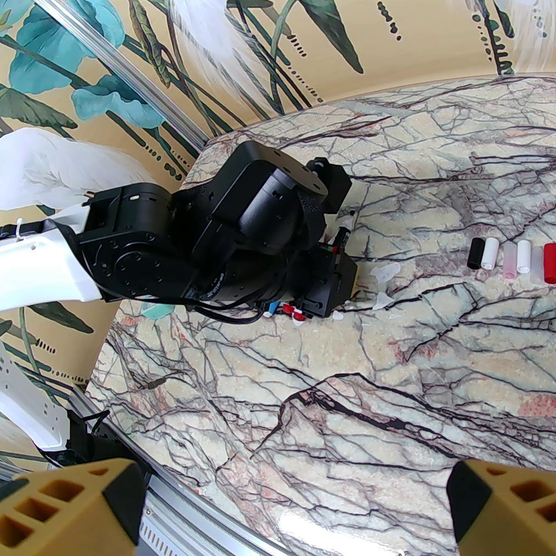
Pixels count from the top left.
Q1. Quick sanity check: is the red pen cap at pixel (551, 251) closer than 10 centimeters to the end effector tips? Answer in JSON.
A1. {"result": false}

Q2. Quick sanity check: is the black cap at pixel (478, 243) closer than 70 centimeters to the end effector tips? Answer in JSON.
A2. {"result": true}

